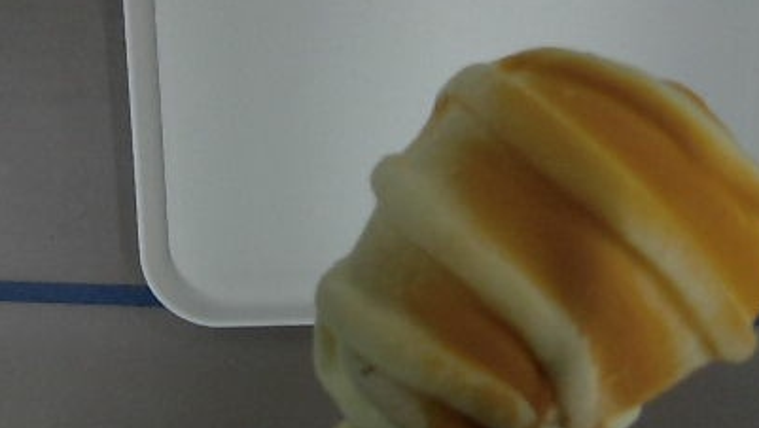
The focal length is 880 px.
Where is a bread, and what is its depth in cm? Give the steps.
Position in the image: (568, 245)
Edges: (401, 154), (647, 400)
Apparent size = sqrt((647 - 401)**2 + (400 - 154)**2) = 348 px
Actual size ~ 5.5 cm
Distance from the camera = focal length * actual size / apparent size = 880 * 5.5 / 348 = 13.9 cm
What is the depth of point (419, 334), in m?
0.136
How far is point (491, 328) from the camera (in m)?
0.135
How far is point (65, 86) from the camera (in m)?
0.390
